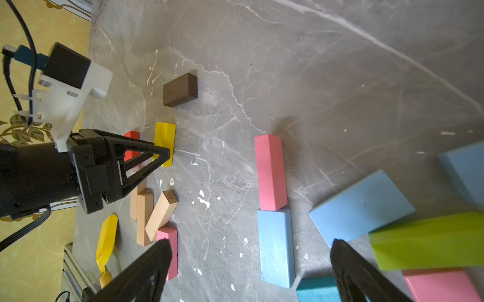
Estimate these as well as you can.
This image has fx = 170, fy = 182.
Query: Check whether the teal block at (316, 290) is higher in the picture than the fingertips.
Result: no
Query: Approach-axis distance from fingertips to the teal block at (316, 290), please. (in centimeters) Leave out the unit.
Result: 1.1
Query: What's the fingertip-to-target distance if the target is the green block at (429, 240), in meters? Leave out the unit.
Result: 0.099
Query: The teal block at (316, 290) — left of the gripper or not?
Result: no
